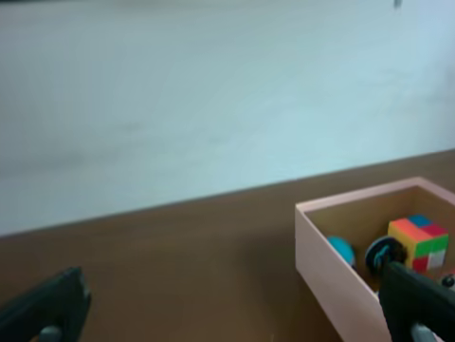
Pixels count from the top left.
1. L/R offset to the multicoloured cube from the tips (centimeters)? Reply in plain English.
Compared with the fingertips, the multicoloured cube sits off to the side by 23.5 centimeters right.
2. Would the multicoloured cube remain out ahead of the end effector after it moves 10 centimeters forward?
Yes
